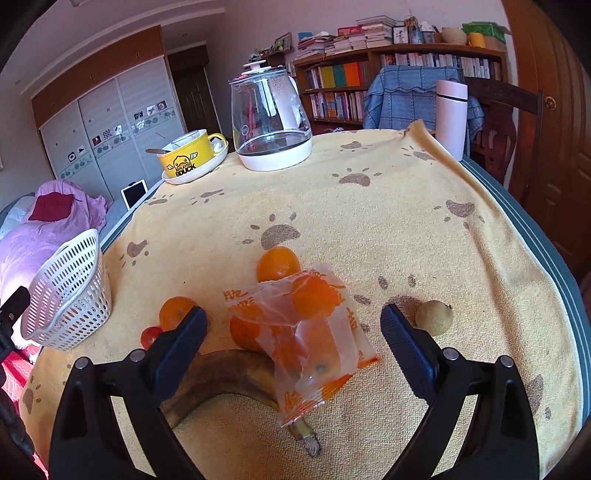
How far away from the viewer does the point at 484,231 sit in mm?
189

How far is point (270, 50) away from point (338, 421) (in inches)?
108.38

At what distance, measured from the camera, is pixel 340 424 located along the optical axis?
10.5 cm

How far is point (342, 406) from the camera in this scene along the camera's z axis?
114mm

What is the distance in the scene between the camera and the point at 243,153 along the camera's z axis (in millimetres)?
391

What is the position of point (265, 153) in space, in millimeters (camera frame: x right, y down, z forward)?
(-49, -157, 376)

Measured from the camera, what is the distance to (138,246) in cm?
29.8

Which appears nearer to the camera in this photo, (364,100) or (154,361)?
(154,361)

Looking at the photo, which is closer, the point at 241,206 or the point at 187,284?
the point at 187,284

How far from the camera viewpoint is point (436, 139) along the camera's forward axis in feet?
1.152

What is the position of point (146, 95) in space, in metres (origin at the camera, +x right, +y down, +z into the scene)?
(-2.185, -2.194, 2.309)

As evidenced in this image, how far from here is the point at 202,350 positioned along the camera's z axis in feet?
0.530

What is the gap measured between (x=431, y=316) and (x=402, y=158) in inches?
11.95

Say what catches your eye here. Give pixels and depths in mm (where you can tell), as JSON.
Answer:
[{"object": "small red fruit", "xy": [149, 336]}, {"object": "basket", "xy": [69, 295]}, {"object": "brown banana", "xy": [221, 381], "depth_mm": 119}, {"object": "pale pink flask", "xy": [450, 119], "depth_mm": 296}, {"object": "tan round fruit", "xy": [433, 318], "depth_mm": 126}, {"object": "glass kettle", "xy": [270, 122]}]

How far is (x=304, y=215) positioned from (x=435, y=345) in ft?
0.724

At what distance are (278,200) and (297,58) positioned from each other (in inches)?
73.27

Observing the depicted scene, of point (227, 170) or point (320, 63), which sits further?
point (320, 63)

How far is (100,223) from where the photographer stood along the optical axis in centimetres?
138.9
